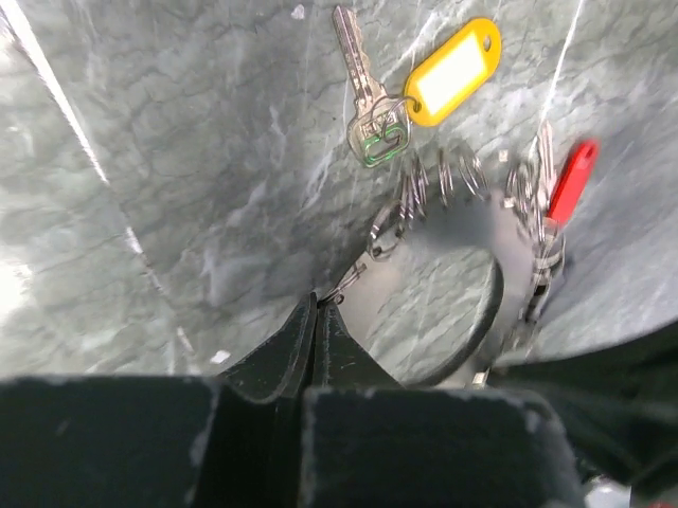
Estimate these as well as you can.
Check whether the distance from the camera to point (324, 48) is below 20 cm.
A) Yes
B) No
A
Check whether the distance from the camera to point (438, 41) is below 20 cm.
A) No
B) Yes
B
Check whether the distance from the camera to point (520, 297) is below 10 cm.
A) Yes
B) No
B
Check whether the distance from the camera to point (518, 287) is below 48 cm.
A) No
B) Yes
B
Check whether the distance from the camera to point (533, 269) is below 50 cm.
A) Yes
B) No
A
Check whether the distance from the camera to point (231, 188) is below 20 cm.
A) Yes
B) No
A
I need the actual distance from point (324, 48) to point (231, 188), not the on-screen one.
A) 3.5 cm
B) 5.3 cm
B
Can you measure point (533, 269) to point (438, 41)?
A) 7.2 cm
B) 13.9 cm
B
